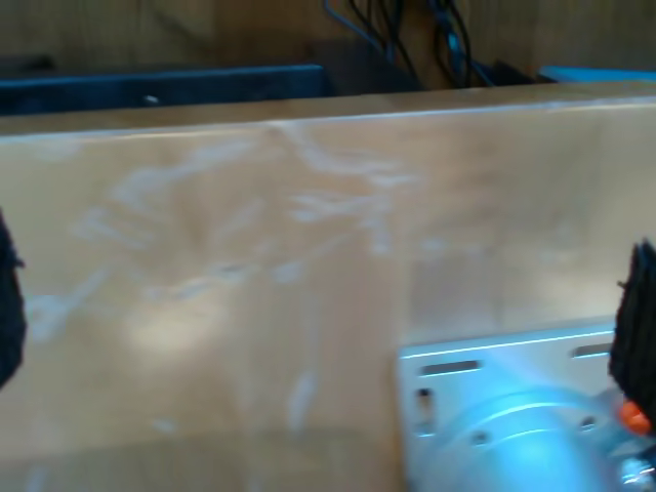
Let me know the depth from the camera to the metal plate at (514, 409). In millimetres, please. 333
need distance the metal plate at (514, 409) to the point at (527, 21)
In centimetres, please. 99.6
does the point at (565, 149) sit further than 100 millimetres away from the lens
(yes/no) yes
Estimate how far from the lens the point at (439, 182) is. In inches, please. 11.9
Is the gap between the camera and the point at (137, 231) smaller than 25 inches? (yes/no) yes
